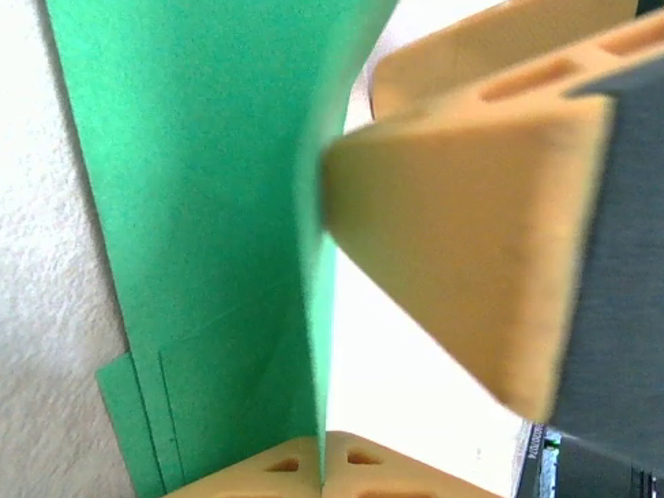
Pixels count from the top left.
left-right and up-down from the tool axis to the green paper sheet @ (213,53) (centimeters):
1.5 to the left, 6.6 up
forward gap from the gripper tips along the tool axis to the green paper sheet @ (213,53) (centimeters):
0.8
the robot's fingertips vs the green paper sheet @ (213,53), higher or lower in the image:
lower
